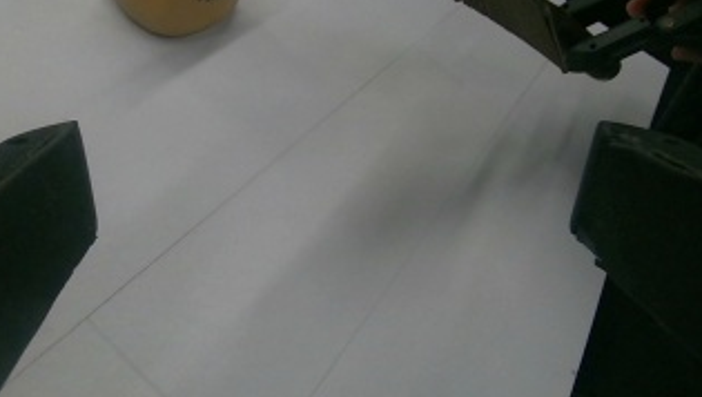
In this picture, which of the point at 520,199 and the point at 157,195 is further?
the point at 520,199

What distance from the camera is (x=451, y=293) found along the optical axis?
0.273m

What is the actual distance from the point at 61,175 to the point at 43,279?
0.053 ft

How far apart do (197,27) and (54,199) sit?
24.9 centimetres

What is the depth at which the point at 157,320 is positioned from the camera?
203 millimetres

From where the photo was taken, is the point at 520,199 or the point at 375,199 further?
the point at 520,199

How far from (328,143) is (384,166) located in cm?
3.8

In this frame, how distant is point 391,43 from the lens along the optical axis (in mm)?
376

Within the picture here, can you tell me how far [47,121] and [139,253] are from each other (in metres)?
0.086

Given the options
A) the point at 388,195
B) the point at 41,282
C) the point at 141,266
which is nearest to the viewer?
the point at 41,282

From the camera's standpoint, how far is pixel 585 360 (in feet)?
0.945

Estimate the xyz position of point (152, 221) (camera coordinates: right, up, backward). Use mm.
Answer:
(-96, -11, -225)

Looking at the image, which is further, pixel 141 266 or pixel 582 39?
pixel 582 39

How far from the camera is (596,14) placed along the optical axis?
0.947 feet

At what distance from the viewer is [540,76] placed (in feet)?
1.424

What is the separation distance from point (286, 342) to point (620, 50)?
0.234 m

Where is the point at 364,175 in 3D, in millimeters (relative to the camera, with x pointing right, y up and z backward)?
(7, 14, -293)

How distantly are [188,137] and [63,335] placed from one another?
0.118m

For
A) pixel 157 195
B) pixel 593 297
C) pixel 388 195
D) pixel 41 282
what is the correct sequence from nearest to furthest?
pixel 41 282
pixel 157 195
pixel 388 195
pixel 593 297

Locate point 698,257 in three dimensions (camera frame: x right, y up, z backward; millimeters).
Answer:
(47, -8, -70)

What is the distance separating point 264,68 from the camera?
1.009ft

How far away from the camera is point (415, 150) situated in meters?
0.323

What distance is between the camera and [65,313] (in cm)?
18.9
